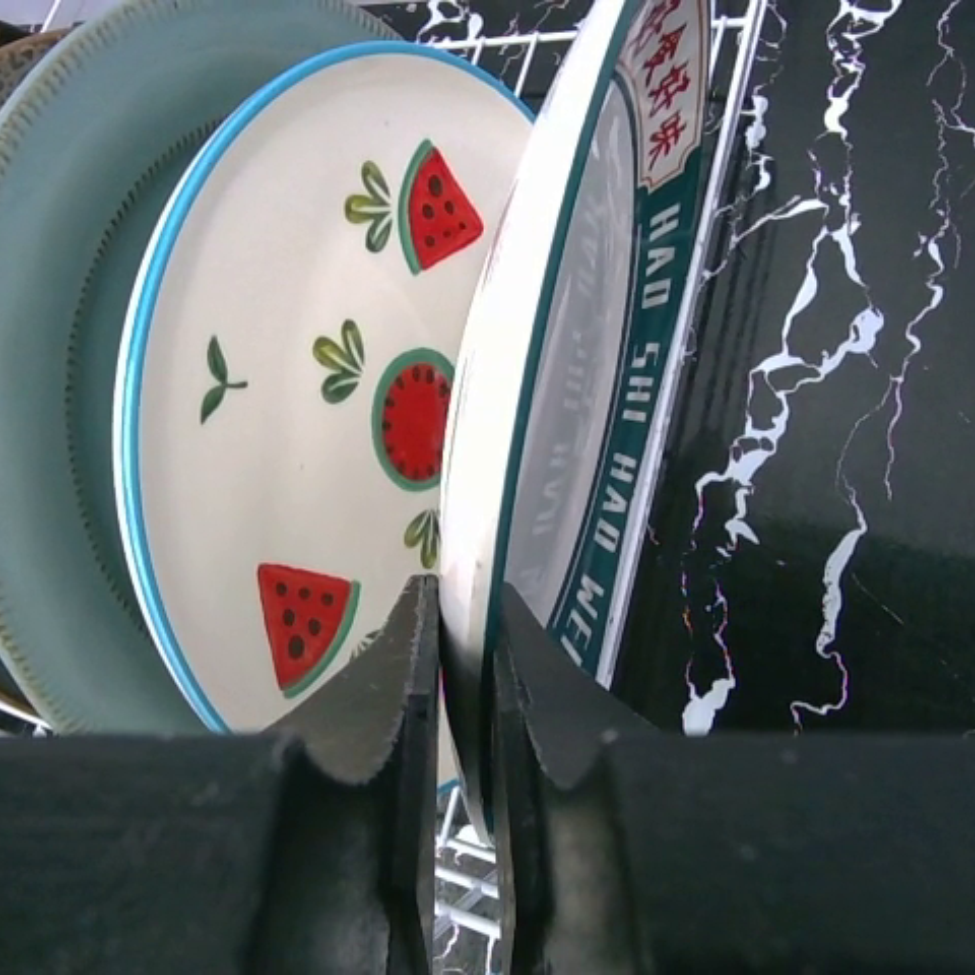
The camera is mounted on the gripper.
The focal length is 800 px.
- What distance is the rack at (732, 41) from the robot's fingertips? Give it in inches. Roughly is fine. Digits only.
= 13
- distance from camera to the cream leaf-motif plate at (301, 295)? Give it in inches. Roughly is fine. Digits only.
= 8
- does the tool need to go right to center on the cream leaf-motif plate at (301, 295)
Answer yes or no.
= No
